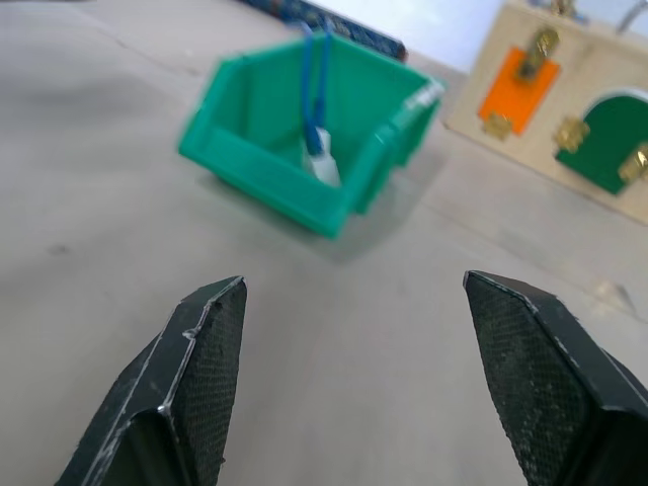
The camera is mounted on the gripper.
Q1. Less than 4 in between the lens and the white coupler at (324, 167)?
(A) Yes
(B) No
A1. B

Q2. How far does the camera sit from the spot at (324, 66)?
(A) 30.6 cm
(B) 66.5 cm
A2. A

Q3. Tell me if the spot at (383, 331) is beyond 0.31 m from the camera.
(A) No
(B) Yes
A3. A

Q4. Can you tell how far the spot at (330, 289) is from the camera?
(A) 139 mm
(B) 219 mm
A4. B

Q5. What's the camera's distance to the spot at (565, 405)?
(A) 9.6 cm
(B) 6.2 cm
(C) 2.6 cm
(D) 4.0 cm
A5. B

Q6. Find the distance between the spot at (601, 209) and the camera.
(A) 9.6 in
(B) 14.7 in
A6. B

